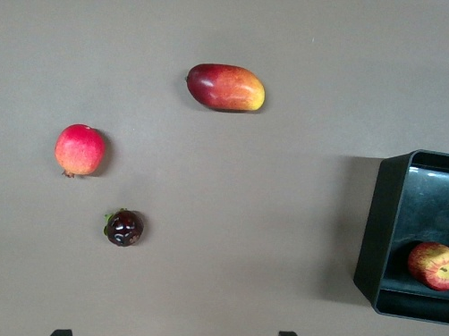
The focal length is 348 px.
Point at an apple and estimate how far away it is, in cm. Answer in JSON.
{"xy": [435, 266], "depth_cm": 52.5}
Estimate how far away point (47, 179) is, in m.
0.603
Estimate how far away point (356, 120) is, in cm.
56.5
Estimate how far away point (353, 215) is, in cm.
58.9
